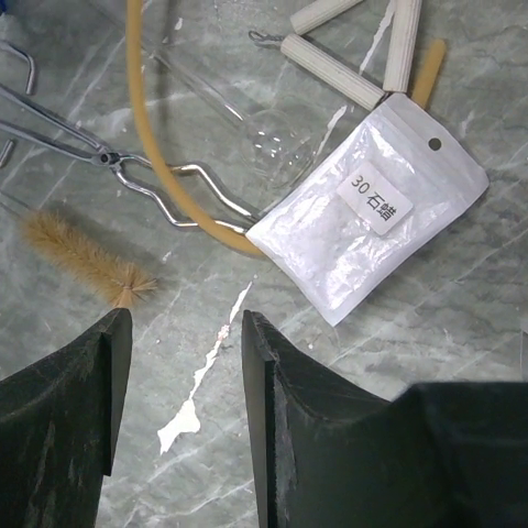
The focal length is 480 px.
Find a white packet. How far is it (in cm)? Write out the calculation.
Position in the image: (400, 160)
Edges: (293, 280), (448, 133)
Apparent size = √((448 − 293)² + (280 − 133)²) = 214 px
Physical size ≈ 9.5 cm
Distance from the camera = focal length × physical size / apparent size = 480 × 9.5 / 214 = 21.3 cm
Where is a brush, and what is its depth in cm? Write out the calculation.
Position in the image: (116, 277)
Edges: (73, 275), (96, 243)
Apparent size = √((96 − 73)² + (275 − 243)²) = 39 px
Physical size ≈ 2.3 cm
Distance from the camera = focal length × physical size / apparent size = 480 × 2.3 / 39 = 28.3 cm
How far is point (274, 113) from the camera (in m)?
0.243
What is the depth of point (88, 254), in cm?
27.2
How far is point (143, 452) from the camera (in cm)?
28.3
